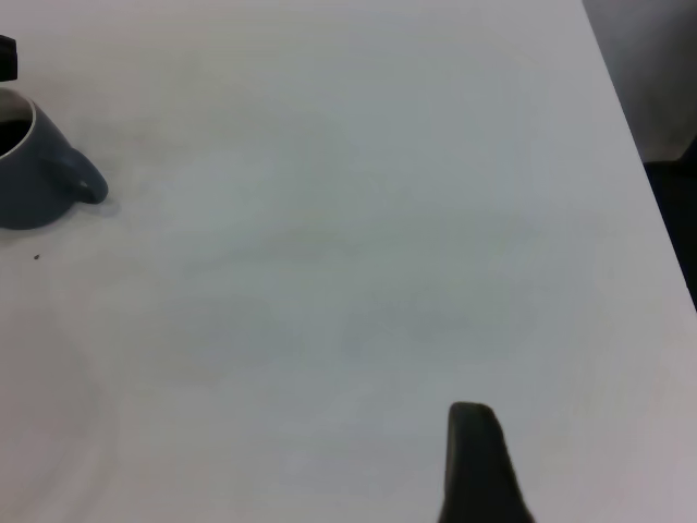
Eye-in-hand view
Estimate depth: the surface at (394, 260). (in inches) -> About 21.3 in.
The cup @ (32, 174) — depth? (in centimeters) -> 51.0 cm or so.
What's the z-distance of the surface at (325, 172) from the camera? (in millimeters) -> It's roughly 586 mm from the lens.
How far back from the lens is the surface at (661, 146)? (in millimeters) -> 1191 mm or so.
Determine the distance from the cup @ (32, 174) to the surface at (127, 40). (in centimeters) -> It's about 22.6 cm.
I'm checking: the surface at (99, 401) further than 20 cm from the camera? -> Yep.
